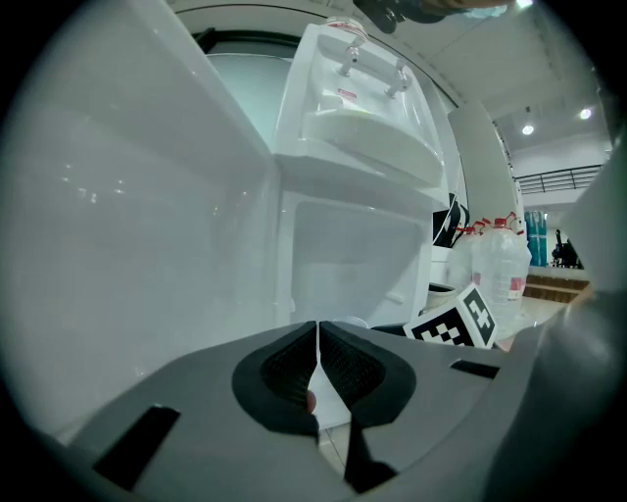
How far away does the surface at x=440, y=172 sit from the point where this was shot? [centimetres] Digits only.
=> 16.1
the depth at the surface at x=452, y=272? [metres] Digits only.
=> 0.762
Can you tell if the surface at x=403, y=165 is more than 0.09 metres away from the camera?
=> yes
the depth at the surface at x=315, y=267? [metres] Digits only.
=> 0.340
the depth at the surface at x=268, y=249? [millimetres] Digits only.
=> 151
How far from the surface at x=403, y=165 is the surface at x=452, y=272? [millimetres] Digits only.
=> 1038
